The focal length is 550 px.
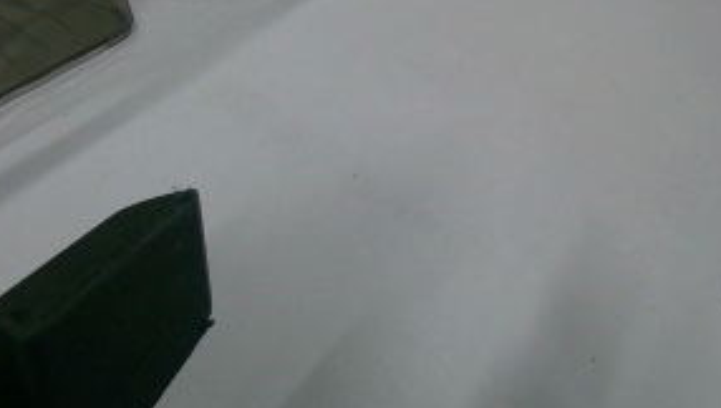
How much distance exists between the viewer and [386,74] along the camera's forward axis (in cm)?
18.9

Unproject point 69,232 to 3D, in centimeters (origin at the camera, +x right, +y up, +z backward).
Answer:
(-7.4, -0.7, -14.9)

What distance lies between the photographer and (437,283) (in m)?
0.143

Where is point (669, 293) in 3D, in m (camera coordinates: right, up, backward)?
(0.085, -0.025, -0.143)

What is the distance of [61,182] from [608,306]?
0.498 ft

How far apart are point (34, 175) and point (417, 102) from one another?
4.47 inches

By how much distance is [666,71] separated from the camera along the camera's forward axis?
199mm

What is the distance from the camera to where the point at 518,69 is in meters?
0.194

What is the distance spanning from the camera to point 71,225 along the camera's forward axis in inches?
5.90

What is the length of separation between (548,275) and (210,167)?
0.329 ft

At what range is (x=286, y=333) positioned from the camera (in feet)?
0.440

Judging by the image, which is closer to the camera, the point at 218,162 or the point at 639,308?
the point at 639,308

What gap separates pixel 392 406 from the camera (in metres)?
0.125

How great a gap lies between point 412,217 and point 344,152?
0.031m

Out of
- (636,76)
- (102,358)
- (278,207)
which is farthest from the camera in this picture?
(636,76)

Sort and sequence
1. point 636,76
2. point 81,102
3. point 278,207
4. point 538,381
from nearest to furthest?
point 538,381, point 278,207, point 81,102, point 636,76

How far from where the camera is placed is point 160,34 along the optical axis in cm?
19.6

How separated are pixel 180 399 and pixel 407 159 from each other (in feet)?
0.287

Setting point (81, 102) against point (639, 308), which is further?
point (81, 102)

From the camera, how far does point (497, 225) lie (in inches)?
6.06

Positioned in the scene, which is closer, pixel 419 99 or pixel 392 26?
pixel 419 99

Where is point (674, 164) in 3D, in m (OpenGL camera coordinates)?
(0.104, 0.013, -0.170)

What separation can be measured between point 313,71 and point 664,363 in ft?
0.454
